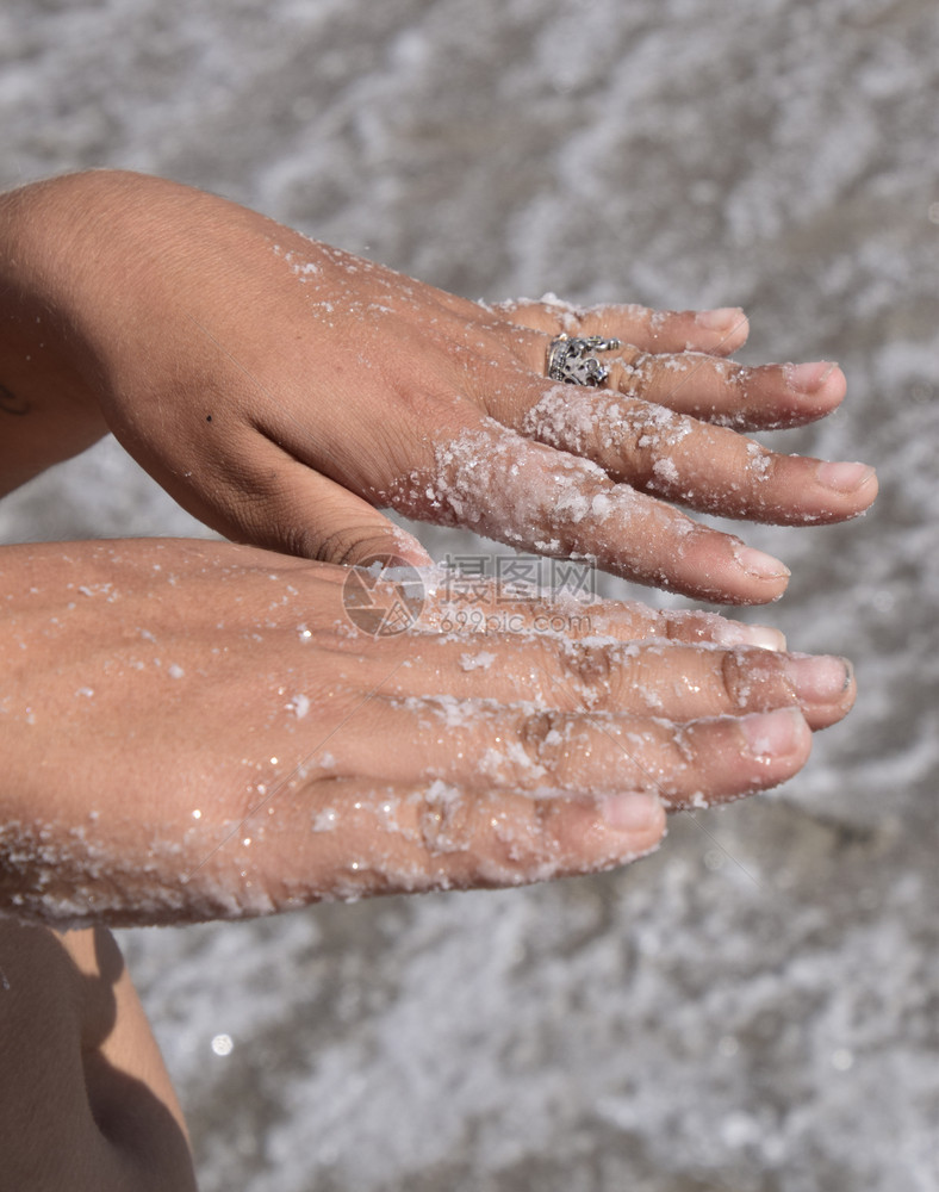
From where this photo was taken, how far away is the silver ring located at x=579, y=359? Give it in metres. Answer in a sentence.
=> Seen from the camera, the silver ring located at x=579, y=359 lies at a depth of 0.327 m.
